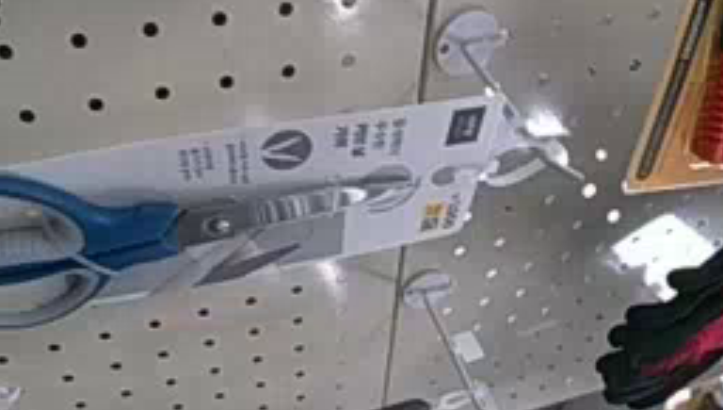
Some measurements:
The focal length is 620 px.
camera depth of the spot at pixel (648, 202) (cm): 44.9
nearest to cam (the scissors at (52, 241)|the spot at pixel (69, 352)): scissors at (52, 241)
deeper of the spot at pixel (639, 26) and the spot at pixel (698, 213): spot at pixel (698, 213)
